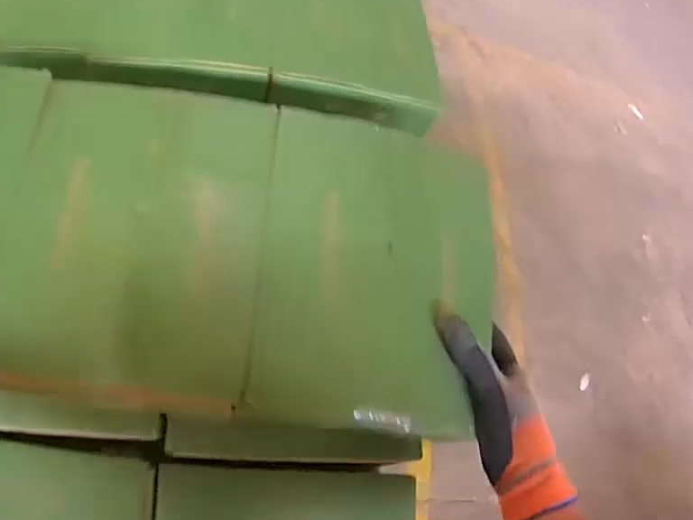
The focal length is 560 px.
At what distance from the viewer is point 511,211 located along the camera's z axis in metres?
1.80

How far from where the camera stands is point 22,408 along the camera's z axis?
16.16 inches

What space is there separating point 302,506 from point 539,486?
0.20m

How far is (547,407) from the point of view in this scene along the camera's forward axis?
1.59m

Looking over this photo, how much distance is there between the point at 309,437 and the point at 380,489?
0.09 m

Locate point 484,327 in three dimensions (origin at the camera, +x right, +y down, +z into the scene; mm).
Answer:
(112, 52, 439)

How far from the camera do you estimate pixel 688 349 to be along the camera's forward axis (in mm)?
1884

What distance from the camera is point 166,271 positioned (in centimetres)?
37.2

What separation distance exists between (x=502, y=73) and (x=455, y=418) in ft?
6.82

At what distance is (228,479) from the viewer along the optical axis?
452 millimetres

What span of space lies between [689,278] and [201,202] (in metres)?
2.35

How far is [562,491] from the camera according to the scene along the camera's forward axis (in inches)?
14.59

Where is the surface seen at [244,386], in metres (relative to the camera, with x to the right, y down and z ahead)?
(-0.069, 0.086, 0.368)

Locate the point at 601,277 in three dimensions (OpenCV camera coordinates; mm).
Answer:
(906, 35, 1818)

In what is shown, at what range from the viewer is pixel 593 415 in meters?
1.61

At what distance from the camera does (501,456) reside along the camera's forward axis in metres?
0.39

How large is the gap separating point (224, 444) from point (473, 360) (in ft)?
0.75
